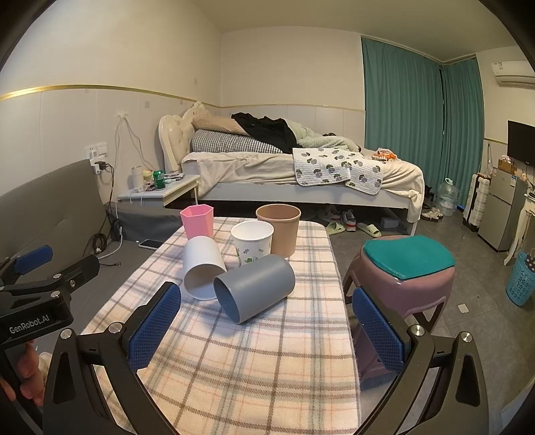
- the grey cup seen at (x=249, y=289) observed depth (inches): 9.7
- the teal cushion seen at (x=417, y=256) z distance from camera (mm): 461
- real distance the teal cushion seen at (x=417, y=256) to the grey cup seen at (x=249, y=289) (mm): 489
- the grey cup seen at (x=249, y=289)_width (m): 0.066
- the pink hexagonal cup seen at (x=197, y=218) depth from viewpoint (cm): 37.9
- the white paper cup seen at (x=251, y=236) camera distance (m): 0.346
